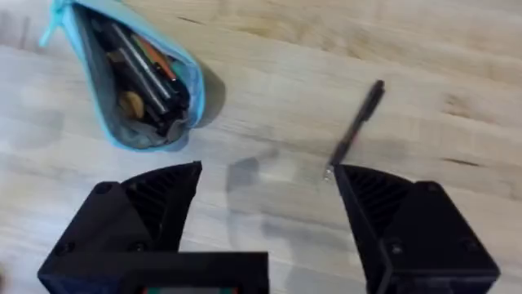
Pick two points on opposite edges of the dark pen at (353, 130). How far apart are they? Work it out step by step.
Real size ≈ 14.6 cm
Edge pixels: (325, 178), (383, 81)
Size in the image = sqrt((383 - 325)^2 + (178 - 81)^2) = 113 px
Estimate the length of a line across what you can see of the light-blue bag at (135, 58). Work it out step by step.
Real size ≈ 9.1 cm
Edge pixels: (91, 91), (165, 37)
Size in the image = sqrt((165 - 91)^2 + (91 - 37)^2) = 92 px
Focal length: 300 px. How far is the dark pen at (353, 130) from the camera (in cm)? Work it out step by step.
Distance = focal length * real size / size in the image = 300 * 14.6 / 113 = 38.8 cm
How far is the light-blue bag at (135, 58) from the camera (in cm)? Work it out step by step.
Distance = focal length * real size / size in the image = 300 * 9.1 / 92 = 29.7 cm
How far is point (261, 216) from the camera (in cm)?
39.0
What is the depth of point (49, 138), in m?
0.394
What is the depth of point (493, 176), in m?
0.392
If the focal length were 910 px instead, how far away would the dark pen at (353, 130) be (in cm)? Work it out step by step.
Distance = focal length * real size / size in the image = 910 * 14.6 / 113 = 117.6 cm
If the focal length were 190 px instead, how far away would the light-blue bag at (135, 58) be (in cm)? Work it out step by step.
Distance = focal length * real size / size in the image = 190 * 9.1 / 92 = 18.8 cm
